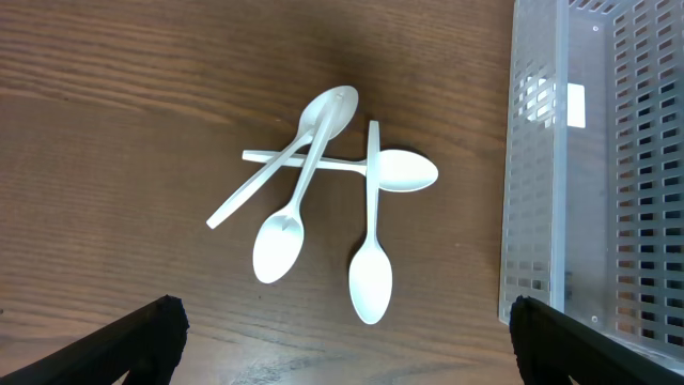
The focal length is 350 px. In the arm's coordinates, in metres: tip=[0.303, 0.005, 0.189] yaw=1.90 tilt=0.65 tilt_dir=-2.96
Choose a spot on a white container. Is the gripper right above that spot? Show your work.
White container: pixel (592, 245)
Spot straight below the gripper: (314, 277)
Offset right in the picture ≈ 0.256 m
Offset up in the picture ≈ 0.030 m
Picture right, in the arm's axes = (cos(yaw), sin(yaw)) = (cos(1.90), sin(1.90)) = (-0.323, 0.946)
Picture up, in the arm's axes = (-sin(yaw), cos(yaw)) = (-0.946, -0.323)
Move = offset right × picture right + offset up × picture up = 0.256 × (-0.323, 0.946) + 0.030 × (-0.946, -0.323) = (-0.111, 0.232) m
New position = tip + move = (0.303, 0.005) + (-0.111, 0.232) = (0.192, 0.237) m
Length of the move = √((-0.111)² + 0.232²) = 0.257 m
Lined up (within 0.02 m)? 0.257 ≥ 0.02, so no
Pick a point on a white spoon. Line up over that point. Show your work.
White spoon: pixel (371, 267)
Spot straight below the gripper: (314, 277)
Offset right in the picture ≈ 0.046 m
Offset up in the picture ≈ 0.009 m
Picture right, in the arm's axes = (cos(yaw), sin(yaw)) = (cos(1.90), sin(1.90)) = (-0.323, 0.946)
Picture up, in the arm's axes = (-sin(yaw), cos(yaw)) = (-0.946, -0.323)
Move = offset right × picture right + offset up × picture up = 0.046 × (-0.323, 0.946) + 0.009 × (-0.946, -0.323) = (-0.023, 0.041) m
New position = tip + move = (0.303, 0.005) + (-0.023, 0.041) = (0.280, 0.046) m
Length of the move = √((-0.023)² + 0.041²) = 0.047 m
Lined up before moving (within 0.02 m)? 0.047 ≥ 0.02, so no
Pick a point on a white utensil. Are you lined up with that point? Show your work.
White utensil: pixel (409, 172)
Spot straight below the gripper: (314, 277)
Offset right in the picture ≈ 0.080 m
Offset up in the picture ≈ 0.090 m
Picture right, in the arm's axes = (cos(yaw), sin(yaw)) = (cos(1.90), sin(1.90)) = (-0.323, 0.946)
Picture up, in the arm's axes = (-sin(yaw), cos(yaw)) = (-0.946, -0.323)
Move = offset right × picture right + offset up × picture up = 0.080 × (-0.323, 0.946) + 0.090 × (-0.946, -0.323) = (-0.111, 0.047) m
New position = tip + move = (0.303, 0.005) + (-0.111, 0.047) = (0.192, 0.052) m
Length of the move = √((-0.111)² + 0.047²) = 0.121 m
Lined up (within 0.02 m)? 0.121 ≥ 0.02, so no
